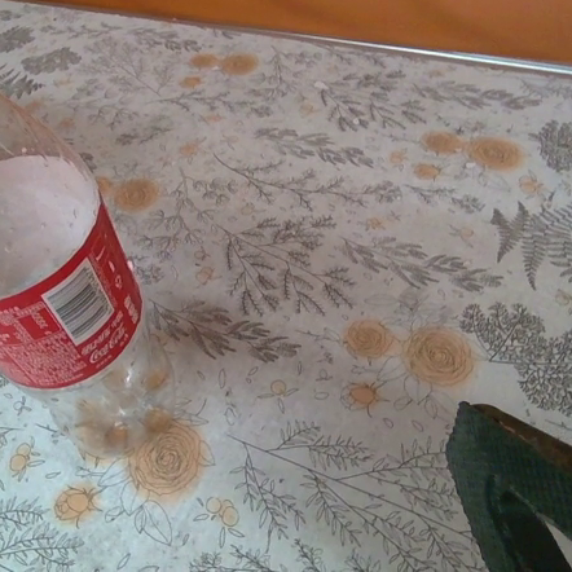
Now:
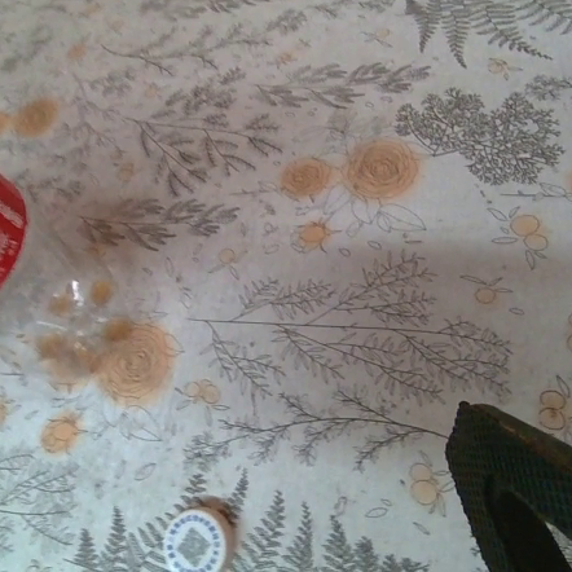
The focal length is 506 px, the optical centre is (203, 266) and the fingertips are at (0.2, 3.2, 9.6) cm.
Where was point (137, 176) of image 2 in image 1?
[214, 282]
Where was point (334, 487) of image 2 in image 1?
out of view
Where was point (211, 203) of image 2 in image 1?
[276, 333]
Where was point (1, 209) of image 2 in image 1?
[129, 305]
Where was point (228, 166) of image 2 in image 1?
[300, 303]
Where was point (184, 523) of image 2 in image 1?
out of view
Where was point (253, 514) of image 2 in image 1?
out of view
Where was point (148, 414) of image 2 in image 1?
[164, 515]
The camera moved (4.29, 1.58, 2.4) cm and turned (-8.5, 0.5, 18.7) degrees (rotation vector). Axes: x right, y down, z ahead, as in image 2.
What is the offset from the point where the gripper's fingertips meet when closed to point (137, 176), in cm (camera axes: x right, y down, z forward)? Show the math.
Match in image 1: (214, 282)
Lens distortion: small
Without the rotation = (214, 282) rotated by (8.5, -0.5, -18.7) degrees = (202, 204)
Shift in x = 202 − 137 = 65 px
Pixels from centre = 202 − 203 = -1 px
Depth = (focal length × move right − pixels from centre × move ahead) ÷ shift = (506 × 4.29 − (-1) × 2.4) ÷ 65 = (2170.74 − (-2.4)) ÷ 65 = 2173.14 ÷ 65 = 33.4 cm
Right of the camera = (x − centre x) × depth ÷ focal length = (137 − 203) × 33.4 ÷ 506 = -4.4 cm
Down from the camera = (y − centre y) × depth ÷ focal length = (176 − 266) × 33.4 ÷ 506 = -5.9 cm
From the fingertips = (right, down, depth) − fingertips = (-4.4, -5.9, 33.4) − (0.2, 3.2, 9.6) = (-4.6, -9.1, 23.8) cm
If I closed now, would that point be between the fingertips? no
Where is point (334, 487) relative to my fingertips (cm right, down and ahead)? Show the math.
Match in image 1: out of view, so can't triangulate
Depth ≈ 22.1 cm
Right of the camera = (x − centre x) × depth ÷ focal length = (334 − 203) × 22.1 ÷ 506 = 5.7 cm
Down from the camera = (y − centre y) × depth ÷ focal length = (487 − 266) × 22.1 ÷ 506 = 9.7 cm
From the fingertips = (right, down, depth) − fingertips = (5.7, 9.7, 22.1) − (0.2, 3.2, 9.6) = (5.5, 6.5, 12.5) cm
If I closed now, would that point be between the fingertips? no
